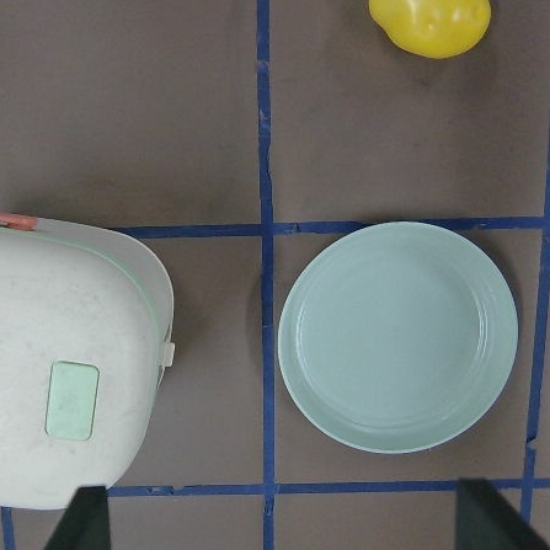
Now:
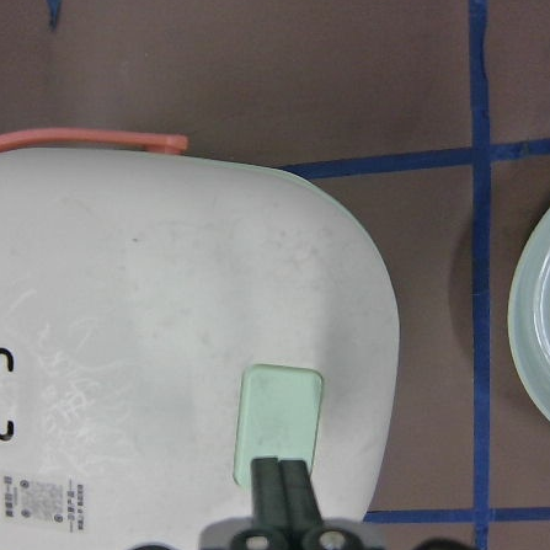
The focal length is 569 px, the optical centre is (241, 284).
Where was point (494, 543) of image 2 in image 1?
[278, 510]
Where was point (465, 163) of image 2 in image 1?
[256, 234]
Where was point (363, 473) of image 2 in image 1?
[125, 429]
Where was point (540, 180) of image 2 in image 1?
[306, 249]
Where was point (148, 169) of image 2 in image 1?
[2, 243]
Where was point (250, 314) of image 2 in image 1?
[56, 331]
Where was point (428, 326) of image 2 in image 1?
[231, 347]
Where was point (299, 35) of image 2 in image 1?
[143, 138]
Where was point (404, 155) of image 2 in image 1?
[214, 226]
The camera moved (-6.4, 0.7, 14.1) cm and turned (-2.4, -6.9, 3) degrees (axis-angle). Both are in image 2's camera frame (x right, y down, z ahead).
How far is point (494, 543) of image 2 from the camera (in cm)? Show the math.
Same point in image 1: (278, 510)
Lens distortion: small
Corrected for the turn = (278, 510) rotated by (2.4, 6.9, -3) degrees = (358, 482)
Disparity in x = 358 - 494 = -136 px
Pixels from centre = 358 - 241 = 117 px
Depth = (focal length * move right - pixels from centre * move ahead) / disparity = (569 * (-6.4) - 117 * 14.1) / (-136) = (-3641.6 - 1649.7) / (-136) = -5291.3 / (-136) = 38.9 cm
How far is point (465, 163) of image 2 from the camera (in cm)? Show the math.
Same point in image 1: (256, 234)
Lens distortion: small
Corrected for the turn = (256, 234) rotated by (2.4, 6.9, -3) degrees = (322, 207)
Disparity in x = 322 - 465 = -143 px
Pixels from centre = 322 - 241 = 81 px
Depth = (focal length * move right - pixels from centre * move ahead) / disparity = (569 * (-6.4) - 81 * 14.1) / (-143) = (-3641.6 - 1142.1) / (-143) = -4783.7 / (-143) = 33.5 cm
